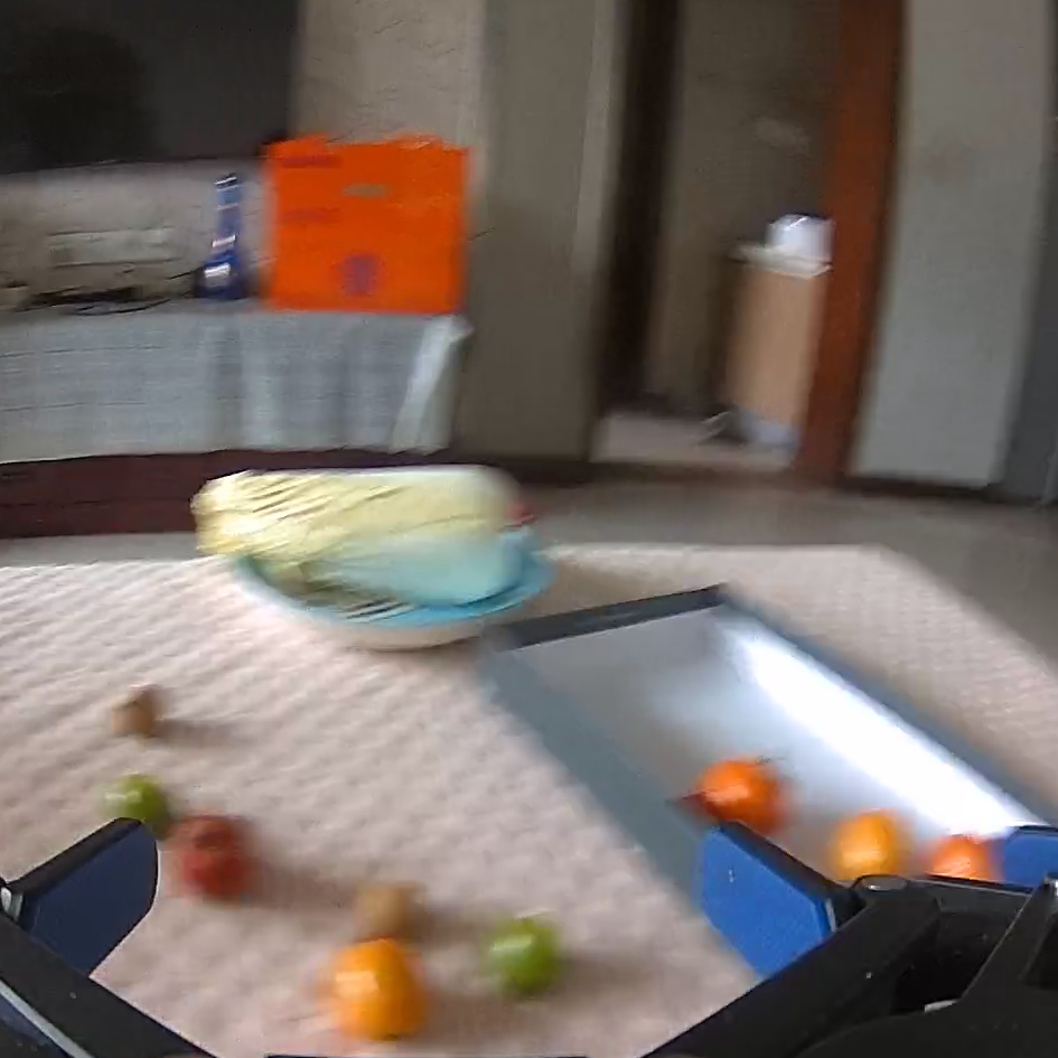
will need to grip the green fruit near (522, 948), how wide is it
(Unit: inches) It's about 1.0 in across.
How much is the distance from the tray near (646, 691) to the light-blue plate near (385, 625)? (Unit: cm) Approximately 15.2 cm.
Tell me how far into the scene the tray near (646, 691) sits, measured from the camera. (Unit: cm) Looks like 46.5 cm.
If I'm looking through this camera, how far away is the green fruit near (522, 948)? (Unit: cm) Roughly 27.2 cm.
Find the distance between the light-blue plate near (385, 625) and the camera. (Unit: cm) 46.7 cm.
